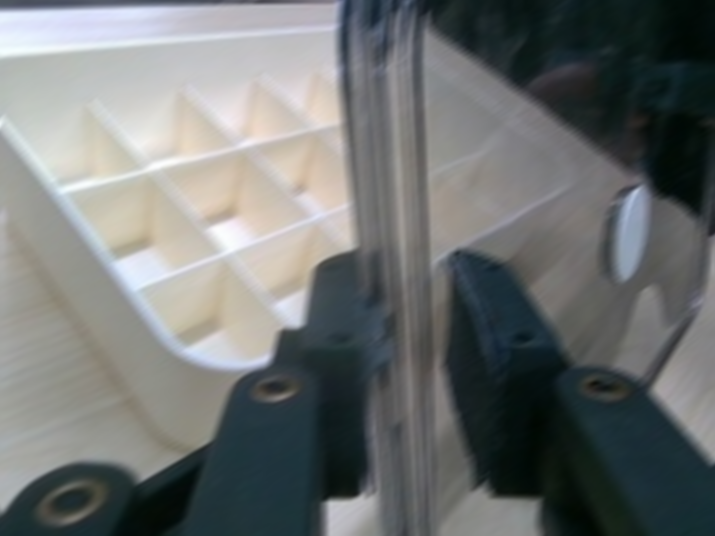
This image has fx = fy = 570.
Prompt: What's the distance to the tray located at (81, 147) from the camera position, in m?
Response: 0.311 m

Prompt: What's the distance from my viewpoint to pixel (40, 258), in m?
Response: 0.266 m

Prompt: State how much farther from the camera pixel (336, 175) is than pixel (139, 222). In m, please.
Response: 0.065 m

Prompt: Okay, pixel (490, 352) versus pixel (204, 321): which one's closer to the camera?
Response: pixel (490, 352)

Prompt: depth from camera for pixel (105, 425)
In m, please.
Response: 0.235 m

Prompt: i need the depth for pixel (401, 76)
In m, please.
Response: 0.081 m

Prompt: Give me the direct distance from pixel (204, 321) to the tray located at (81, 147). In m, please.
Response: 0.127 m

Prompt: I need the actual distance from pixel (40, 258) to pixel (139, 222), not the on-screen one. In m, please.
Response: 0.049 m

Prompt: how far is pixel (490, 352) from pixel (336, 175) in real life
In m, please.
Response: 0.289 m

